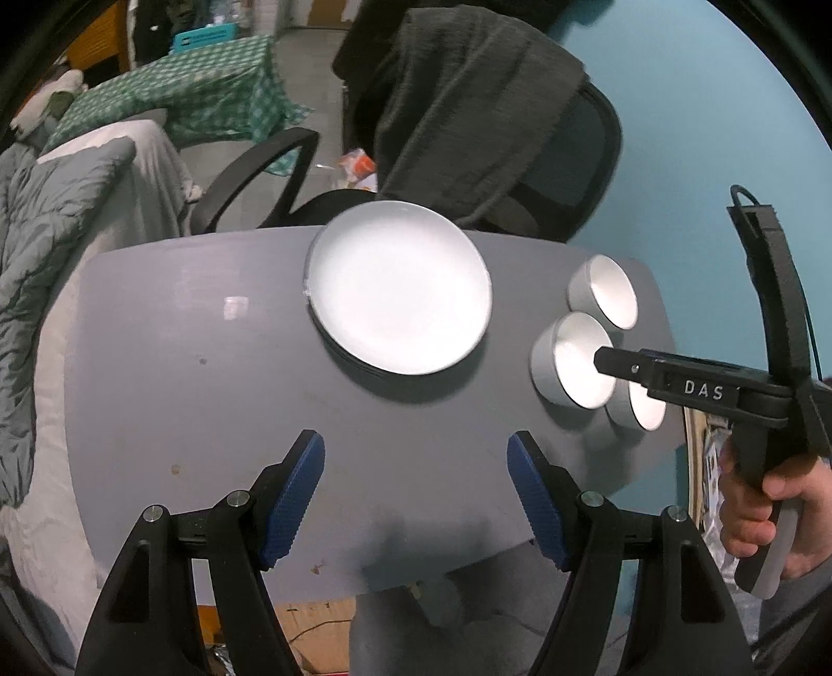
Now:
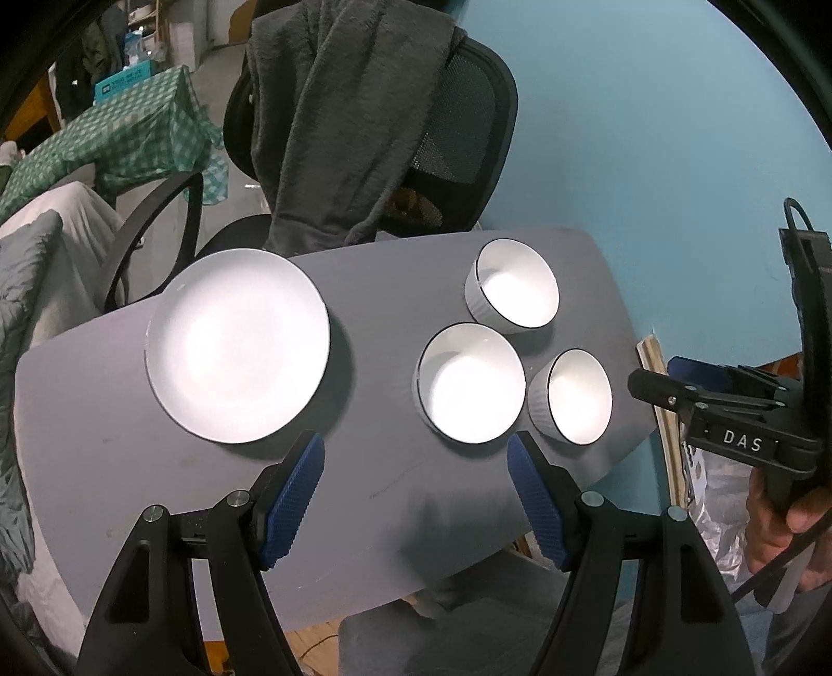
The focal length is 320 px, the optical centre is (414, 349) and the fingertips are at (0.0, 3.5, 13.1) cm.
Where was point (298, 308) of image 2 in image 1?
[462, 272]
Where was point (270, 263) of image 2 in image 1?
[439, 225]
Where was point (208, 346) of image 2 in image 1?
[362, 285]
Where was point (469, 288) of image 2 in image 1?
[575, 287]
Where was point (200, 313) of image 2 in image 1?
[360, 252]
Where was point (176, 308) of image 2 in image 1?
[336, 240]
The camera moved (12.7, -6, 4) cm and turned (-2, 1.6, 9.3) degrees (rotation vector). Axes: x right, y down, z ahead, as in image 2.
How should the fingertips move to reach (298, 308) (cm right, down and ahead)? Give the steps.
Match in image 1: (462, 272)
Lens distortion: small
Without the rotation = (462, 272) rotated by (2, -1.6, -9.3) degrees = (439, 254)
Shift in x = 439 - 298 = 141 px
Pixels from centre = 439 - 414 = 25 px
Depth = (focal length * move right - pixels from centre * move ahead) / shift = (320 * 12.7 - 25 * 4) / 141 = (4064 - 100) / 141 = 3964 / 141 = 28.1 cm
Right of the camera ~ -10.8 cm
Down from the camera ~ -3.9 cm
Offset = (right, down, depth) - fingertips = (-10.8, -3.9, 28.1) - (0.0, 3.5, 13.1) = (-10.8, -7.4, 15.0) cm
Between the fingers? no
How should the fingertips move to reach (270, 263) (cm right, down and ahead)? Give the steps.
Match in image 1: (439, 225)
Lens distortion: too large to triangulate
Depth by eye ~ 26.2 cm
Right of the camera ~ -13.1 cm
Down from the camera ~ -7.8 cm
Offset = (right, down, depth) - fingertips = (-13.1, -7.8, 26.2) - (0.0, 3.5, 13.1) = (-13.1, -11.3, 13.1) cm
Between the fingers? no
